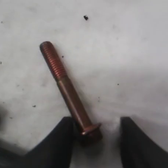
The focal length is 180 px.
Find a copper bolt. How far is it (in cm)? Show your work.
Pixel: (68, 90)
Opposite edges: (51, 43), (93, 142)
Size in the image = √((93 − 51)² + (142 − 43)²) = 108 px
Physical size ≈ 7.1 cm
Distance = focal length × physical size / size in the image = 180 × 7.1 / 108 = 11.8 cm
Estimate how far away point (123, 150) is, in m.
0.11
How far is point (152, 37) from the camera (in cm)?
13.4
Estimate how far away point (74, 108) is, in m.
0.11
